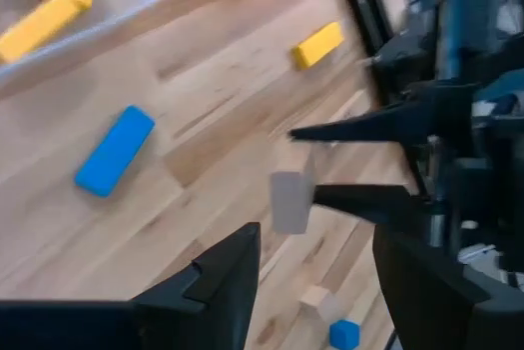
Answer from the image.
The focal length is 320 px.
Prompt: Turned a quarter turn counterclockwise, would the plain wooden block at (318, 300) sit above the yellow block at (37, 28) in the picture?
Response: Yes

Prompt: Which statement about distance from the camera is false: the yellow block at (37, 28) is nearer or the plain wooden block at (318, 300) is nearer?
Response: The plain wooden block is nearer

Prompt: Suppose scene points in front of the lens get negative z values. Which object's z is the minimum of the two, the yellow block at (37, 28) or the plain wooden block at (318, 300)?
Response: The plain wooden block

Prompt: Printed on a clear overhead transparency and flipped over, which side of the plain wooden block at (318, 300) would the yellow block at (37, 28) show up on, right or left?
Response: Right

